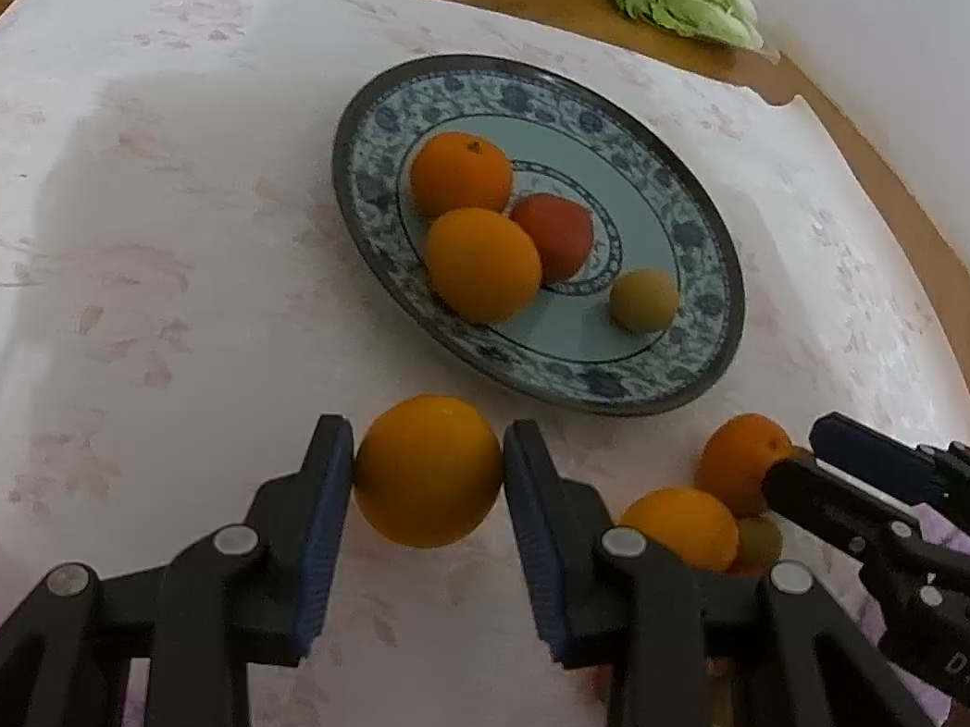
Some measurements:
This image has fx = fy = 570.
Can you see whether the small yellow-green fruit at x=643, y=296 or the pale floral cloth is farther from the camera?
the small yellow-green fruit
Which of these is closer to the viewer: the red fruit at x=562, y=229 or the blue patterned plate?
the red fruit
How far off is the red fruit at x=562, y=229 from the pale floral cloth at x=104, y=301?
~14.6 cm
